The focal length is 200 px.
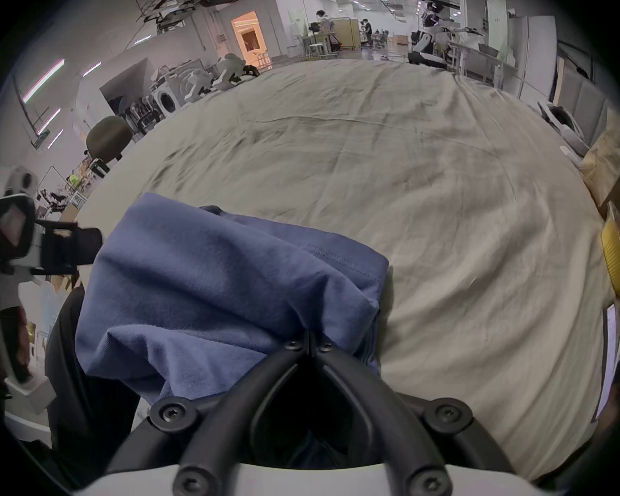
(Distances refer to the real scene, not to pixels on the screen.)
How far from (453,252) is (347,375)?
0.359ft

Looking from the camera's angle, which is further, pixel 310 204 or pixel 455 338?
pixel 310 204

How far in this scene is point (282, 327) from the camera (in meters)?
0.102

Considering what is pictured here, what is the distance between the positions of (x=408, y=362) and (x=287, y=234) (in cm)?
10.9

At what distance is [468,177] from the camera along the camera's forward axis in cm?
14.5

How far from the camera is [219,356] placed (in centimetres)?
8.8

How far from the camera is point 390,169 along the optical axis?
16.3 centimetres

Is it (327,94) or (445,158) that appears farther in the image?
(327,94)

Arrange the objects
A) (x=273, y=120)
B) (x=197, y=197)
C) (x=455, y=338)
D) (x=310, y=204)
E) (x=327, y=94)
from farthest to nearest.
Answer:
(x=327, y=94), (x=273, y=120), (x=197, y=197), (x=310, y=204), (x=455, y=338)

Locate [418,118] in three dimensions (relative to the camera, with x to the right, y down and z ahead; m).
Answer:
(0.153, -0.185, 0.211)

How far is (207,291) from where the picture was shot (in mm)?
97

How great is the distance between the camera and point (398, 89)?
28.7 centimetres

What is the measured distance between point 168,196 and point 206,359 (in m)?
0.229

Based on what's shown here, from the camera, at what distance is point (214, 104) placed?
0.466m

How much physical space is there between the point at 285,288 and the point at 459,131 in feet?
0.979

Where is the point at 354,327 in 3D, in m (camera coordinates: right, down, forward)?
(0.023, 0.040, 0.092)

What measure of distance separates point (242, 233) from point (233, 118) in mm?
347

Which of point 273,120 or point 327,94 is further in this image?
point 327,94

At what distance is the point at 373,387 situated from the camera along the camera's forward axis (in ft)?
0.185

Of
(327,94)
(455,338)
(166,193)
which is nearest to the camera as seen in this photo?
(455,338)

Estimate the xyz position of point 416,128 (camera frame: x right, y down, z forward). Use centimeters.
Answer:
(13.5, -15.4, 19.7)

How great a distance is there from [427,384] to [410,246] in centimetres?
8.9

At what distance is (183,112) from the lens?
590mm
